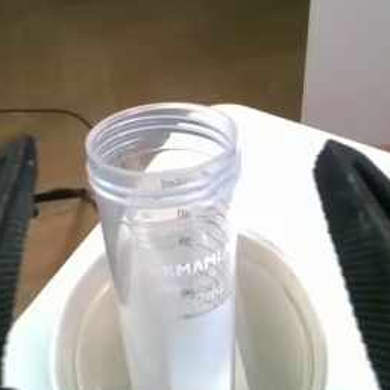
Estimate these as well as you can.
Q: depth check: point column 90, row 307 vs point column 120, row 18, which is farther
Answer in JSON.
A: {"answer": "point column 120, row 18"}
Q: For this photo, is point column 101, row 285 or point column 247, row 66 closer to the camera? Answer in JSON.
A: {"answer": "point column 101, row 285"}
Q: How far from the camera would you say point column 61, row 90 is (cm)? Answer in JSON.
A: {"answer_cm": 157}
Q: Estimate the distance between the camera and point column 288, row 72. Answer in cm. Answer in JSON.
A: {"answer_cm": 150}
Q: If I'm looking through this camera, how far away is point column 276, row 31 (cm)? Answer in JSON.
A: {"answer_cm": 162}
Q: Can you measure point column 247, row 66 to point column 288, row 72 (cm)? Answer in JSON.
A: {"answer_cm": 13}
